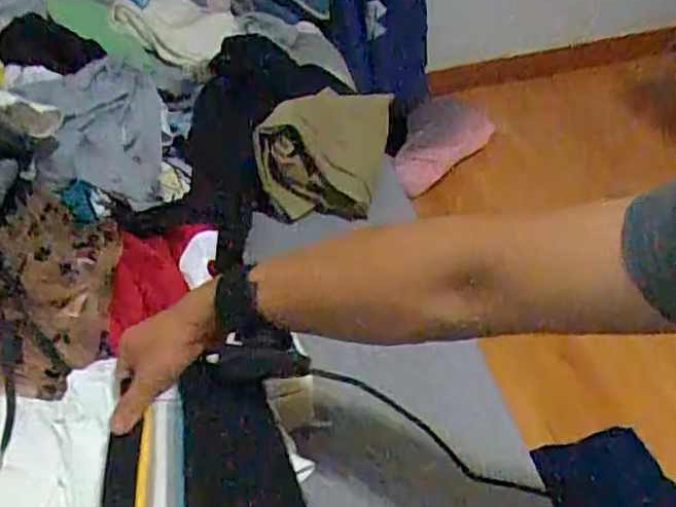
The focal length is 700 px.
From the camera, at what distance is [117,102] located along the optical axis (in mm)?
897

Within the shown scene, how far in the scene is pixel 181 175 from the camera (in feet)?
3.12

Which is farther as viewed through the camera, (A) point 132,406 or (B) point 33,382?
(B) point 33,382

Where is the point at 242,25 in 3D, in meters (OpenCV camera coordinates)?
(-0.175, -0.414, 1.275)

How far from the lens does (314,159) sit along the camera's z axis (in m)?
0.92

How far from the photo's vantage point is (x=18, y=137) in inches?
31.22

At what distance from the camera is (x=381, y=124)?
845 mm

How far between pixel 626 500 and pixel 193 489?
61.3cm

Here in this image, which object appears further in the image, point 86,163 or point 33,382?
point 86,163

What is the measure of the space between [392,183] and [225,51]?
356 millimetres

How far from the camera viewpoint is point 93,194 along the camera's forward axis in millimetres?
841

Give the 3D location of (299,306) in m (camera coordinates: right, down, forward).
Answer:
(-0.030, 0.041, 0.544)

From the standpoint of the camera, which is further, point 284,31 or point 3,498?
point 284,31

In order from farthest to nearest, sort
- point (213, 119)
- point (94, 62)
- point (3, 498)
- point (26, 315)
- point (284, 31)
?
point (284, 31) > point (213, 119) > point (94, 62) > point (26, 315) > point (3, 498)

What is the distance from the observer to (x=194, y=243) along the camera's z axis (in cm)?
80.2

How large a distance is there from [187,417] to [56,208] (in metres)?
0.35

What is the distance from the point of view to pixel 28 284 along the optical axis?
29.32 inches

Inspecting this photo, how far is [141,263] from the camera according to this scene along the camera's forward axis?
2.576 ft

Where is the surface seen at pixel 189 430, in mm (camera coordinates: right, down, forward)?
(-125, 149, 590)

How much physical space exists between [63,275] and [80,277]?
0.02m

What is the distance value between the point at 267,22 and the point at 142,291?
681mm

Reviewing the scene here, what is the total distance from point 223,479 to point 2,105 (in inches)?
18.17

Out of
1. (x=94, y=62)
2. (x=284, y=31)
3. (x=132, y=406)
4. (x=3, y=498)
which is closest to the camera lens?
(x=132, y=406)
